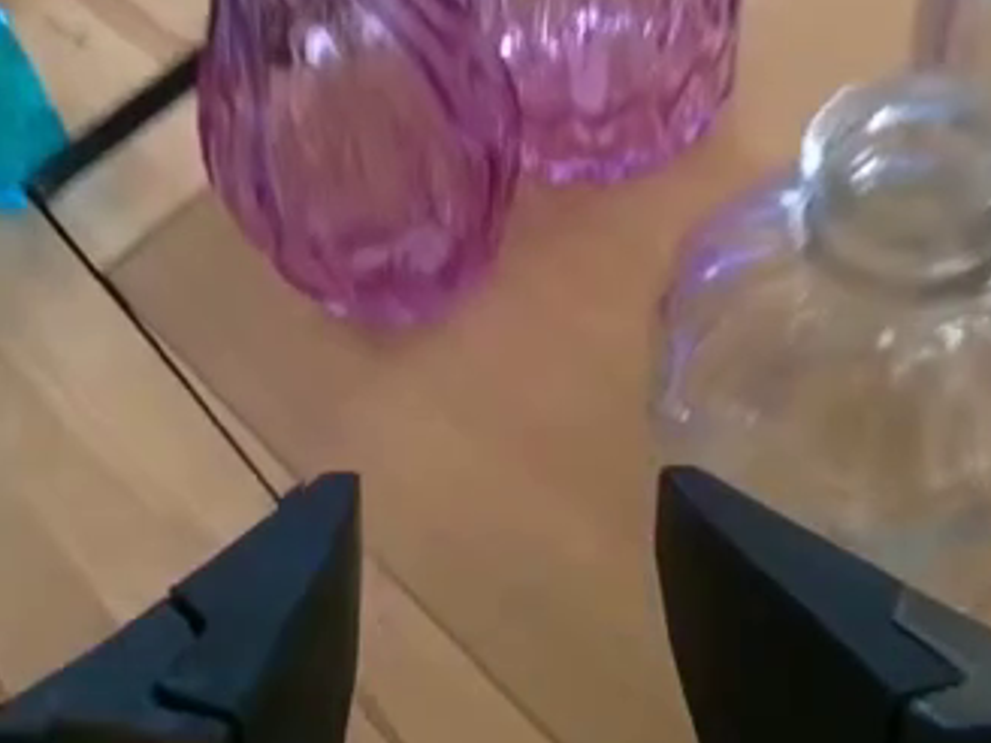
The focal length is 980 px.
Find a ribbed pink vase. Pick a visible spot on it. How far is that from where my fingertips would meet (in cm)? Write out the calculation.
Where the fingertips would meet: at (516, 507), depth ≈ 10.9 cm
Ribbed pink vase: at (358, 98), depth ≈ 16.7 cm
Forward = object depth − fingertip depth = 16.7 − 10.9 = 5.8 cm
Right of the fingertips ≈ -2.1 cm
Down from the fingertips ≈ -6.0 cm
Total distance = √(forward² + right² + down²) = √(5.8² + (-2.1)² + (-6.0)²) = 8.6 cm
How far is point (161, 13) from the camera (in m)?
0.548
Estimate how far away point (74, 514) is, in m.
0.378
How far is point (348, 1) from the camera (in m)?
0.158
